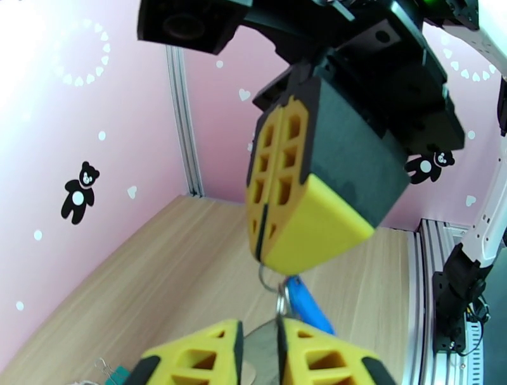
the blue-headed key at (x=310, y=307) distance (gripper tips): 2.1cm
